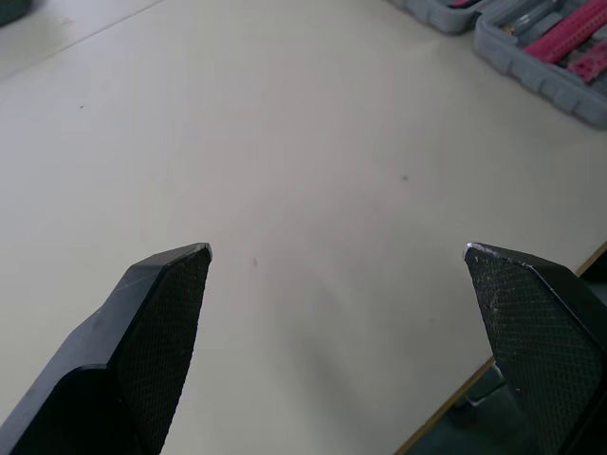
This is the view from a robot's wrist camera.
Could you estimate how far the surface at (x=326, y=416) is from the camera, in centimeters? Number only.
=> 15.6
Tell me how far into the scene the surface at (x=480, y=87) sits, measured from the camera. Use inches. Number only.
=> 10.1
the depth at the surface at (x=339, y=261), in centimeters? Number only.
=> 19.3
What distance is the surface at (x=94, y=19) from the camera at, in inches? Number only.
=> 13.0
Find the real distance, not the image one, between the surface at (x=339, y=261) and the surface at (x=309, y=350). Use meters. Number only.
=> 0.048
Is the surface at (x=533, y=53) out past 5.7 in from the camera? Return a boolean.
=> true
